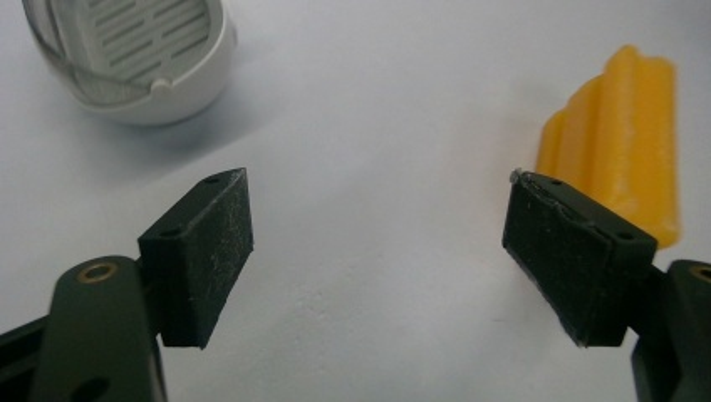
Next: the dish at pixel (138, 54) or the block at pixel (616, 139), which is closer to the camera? block
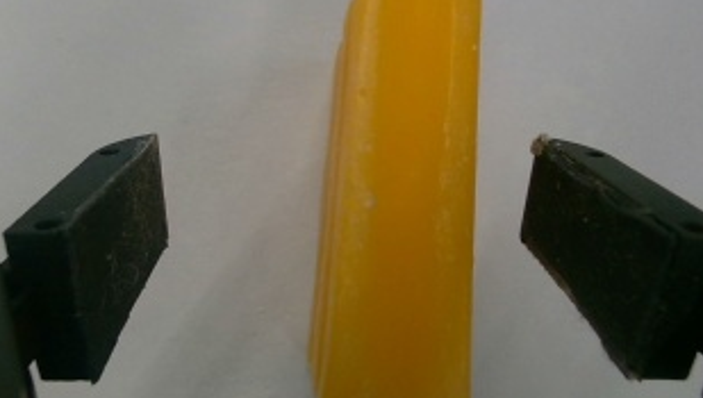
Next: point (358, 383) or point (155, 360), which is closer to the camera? point (358, 383)
